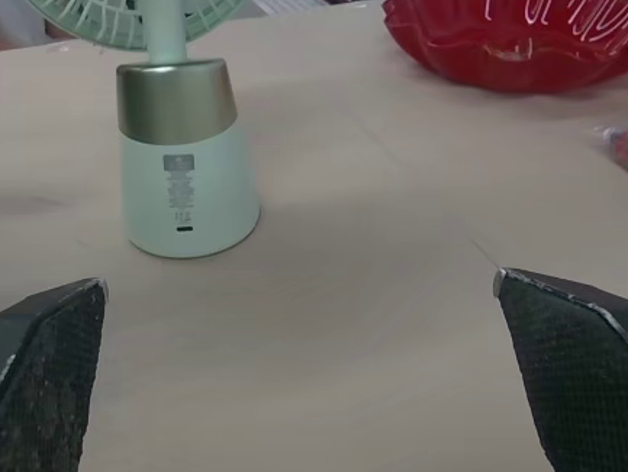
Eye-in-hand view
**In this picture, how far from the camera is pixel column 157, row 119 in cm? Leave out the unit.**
27.6

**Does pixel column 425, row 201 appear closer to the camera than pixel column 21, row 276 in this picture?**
No.

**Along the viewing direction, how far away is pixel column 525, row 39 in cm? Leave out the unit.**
57.5

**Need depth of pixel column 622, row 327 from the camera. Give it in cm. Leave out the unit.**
7.3

